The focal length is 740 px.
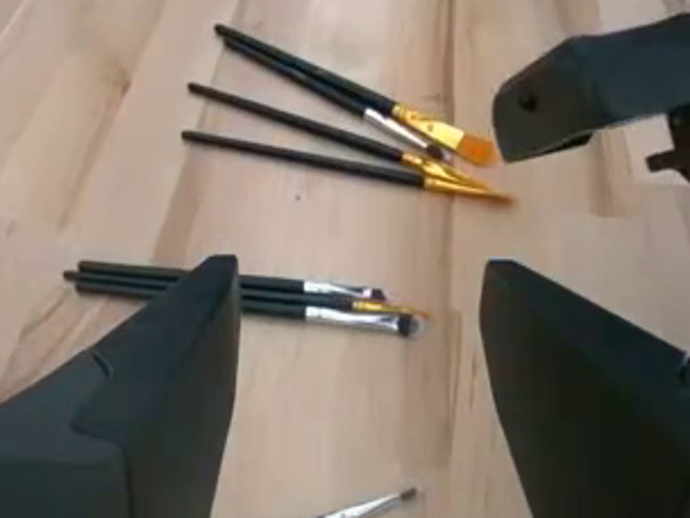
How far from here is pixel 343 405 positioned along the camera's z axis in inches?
11.81

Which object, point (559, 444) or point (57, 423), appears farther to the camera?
point (559, 444)

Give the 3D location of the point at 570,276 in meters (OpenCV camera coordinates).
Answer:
(0.102, 0.007, 0.344)

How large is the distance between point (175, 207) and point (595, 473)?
0.301m

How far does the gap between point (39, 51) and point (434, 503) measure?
33.4cm

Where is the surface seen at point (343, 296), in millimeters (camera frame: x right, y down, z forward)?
(-1, 16, 325)

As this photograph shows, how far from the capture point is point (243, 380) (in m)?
0.304

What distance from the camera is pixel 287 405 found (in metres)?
0.299

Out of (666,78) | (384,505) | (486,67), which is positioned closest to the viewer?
(666,78)

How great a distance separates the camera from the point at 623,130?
1.321 ft

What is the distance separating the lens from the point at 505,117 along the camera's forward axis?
0.172 metres

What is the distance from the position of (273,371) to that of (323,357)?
22 mm

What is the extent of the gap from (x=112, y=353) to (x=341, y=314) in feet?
0.801

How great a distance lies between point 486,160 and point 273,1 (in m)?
0.182

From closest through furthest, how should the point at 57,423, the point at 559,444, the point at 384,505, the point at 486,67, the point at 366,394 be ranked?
1. the point at 57,423
2. the point at 559,444
3. the point at 384,505
4. the point at 366,394
5. the point at 486,67

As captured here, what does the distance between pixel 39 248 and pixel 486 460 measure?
21.8 cm

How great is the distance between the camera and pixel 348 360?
0.312 meters

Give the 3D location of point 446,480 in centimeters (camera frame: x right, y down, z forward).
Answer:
(3.7, 8.3, 28.4)

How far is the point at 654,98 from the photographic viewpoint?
0.151 m

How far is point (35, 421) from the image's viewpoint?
63 mm

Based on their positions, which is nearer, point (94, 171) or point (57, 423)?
point (57, 423)

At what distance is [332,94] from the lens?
1.322 feet

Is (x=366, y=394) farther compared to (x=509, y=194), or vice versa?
(x=509, y=194)
